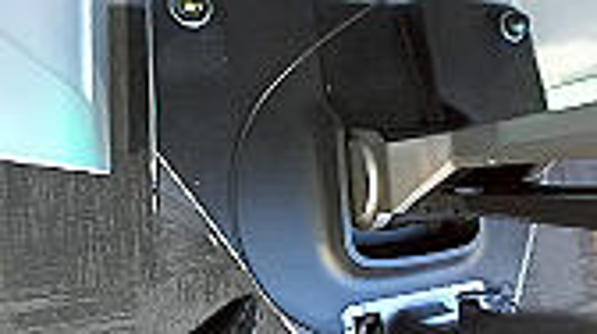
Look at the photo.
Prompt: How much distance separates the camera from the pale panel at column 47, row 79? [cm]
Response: The pale panel at column 47, row 79 sits about 35.4 cm away.

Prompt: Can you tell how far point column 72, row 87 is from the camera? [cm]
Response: 41.6 cm from the camera.

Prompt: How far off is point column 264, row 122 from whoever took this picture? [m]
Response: 0.420 m or so.

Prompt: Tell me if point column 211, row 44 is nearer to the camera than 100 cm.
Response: Yes

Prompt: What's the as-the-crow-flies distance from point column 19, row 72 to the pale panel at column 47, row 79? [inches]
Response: Roughly 2.0 in.

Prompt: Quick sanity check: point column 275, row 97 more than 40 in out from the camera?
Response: No

